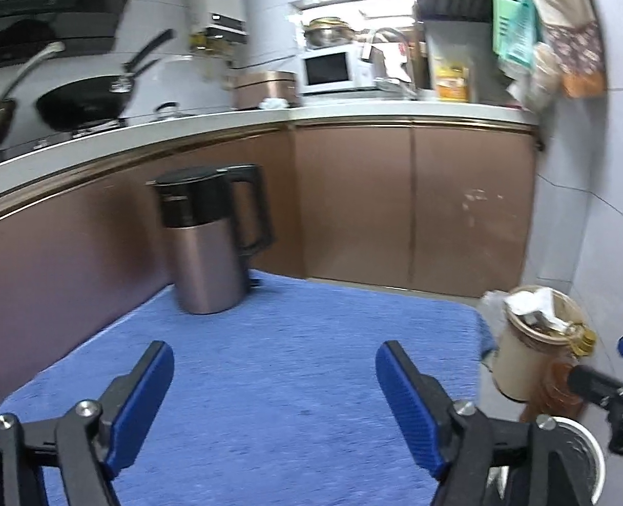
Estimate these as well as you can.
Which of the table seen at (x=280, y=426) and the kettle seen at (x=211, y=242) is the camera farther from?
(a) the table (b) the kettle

b

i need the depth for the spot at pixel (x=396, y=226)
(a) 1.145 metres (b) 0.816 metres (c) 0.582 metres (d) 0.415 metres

a

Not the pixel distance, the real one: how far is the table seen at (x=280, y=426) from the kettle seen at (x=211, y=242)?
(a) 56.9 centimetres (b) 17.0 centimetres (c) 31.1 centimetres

c

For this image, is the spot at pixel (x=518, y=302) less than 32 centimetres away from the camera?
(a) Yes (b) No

b

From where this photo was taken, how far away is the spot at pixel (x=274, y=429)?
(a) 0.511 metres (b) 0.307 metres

b

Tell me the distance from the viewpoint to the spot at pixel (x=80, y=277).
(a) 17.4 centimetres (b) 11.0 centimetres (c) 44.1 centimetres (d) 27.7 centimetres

c

